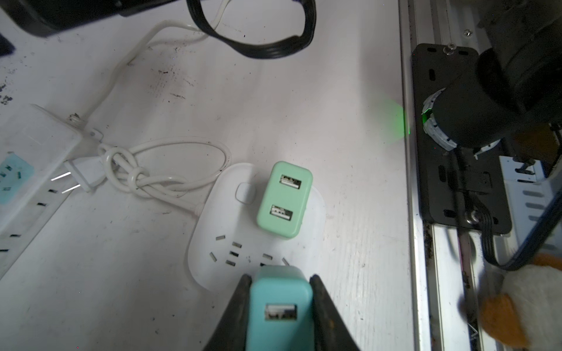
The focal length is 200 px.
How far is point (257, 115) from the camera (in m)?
0.221
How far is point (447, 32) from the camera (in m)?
0.250
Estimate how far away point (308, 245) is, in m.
0.151
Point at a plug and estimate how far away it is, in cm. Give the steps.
Position in the image: (85, 168)
Endpoints: (76, 158), (79, 186)
Span in pixels = sqrt((79 - 76)^2 + (186 - 158)^2) = 28 px
Actual span ≈ 2.4 cm
Distance from the camera = focal length * actual span / span in pixels = 200 * 2.4 / 28 = 17.1 cm
